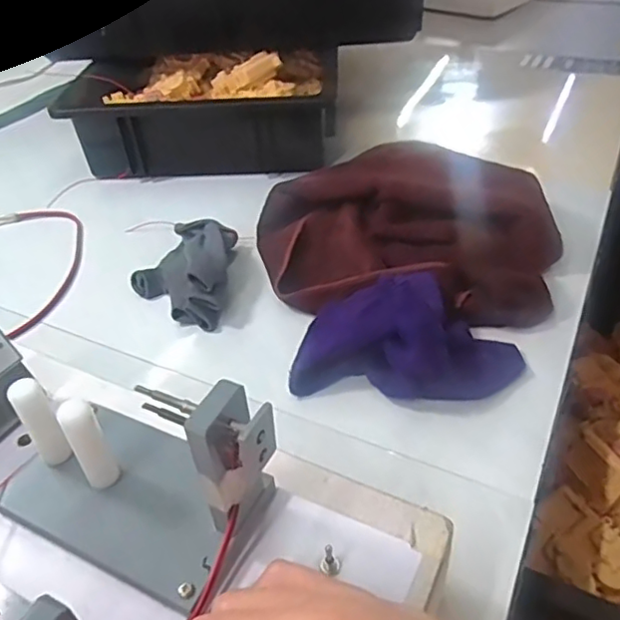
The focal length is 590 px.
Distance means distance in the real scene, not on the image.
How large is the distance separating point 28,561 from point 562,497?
1.611 ft

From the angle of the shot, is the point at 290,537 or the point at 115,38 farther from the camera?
the point at 115,38

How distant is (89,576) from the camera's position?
25.8cm

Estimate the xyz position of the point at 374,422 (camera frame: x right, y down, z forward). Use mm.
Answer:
(44, 77, 407)

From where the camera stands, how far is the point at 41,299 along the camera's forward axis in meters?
0.529

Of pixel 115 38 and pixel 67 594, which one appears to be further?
pixel 115 38

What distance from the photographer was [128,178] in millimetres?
686

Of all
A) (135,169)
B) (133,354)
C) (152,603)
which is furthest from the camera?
(135,169)

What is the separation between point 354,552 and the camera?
0.266 metres

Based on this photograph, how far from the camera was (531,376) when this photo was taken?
1.420 feet

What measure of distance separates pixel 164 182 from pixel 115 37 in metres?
0.196

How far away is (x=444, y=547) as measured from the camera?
0.868ft

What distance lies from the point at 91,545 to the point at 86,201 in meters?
0.475

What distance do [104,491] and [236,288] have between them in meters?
0.269

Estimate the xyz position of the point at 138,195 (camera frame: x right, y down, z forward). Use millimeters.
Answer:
(-192, -127, 663)

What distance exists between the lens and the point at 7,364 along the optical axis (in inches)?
12.54

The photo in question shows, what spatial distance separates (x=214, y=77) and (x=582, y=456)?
631mm

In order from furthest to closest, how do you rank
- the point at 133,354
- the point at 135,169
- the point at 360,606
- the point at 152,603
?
the point at 135,169 → the point at 133,354 → the point at 152,603 → the point at 360,606

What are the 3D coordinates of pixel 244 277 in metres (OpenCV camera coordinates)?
(-0.060, -0.030, 0.542)

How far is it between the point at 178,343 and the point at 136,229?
0.187m

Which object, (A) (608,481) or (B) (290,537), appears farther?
(A) (608,481)

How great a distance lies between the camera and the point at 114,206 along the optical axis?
648 millimetres

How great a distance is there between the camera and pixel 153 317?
0.505m
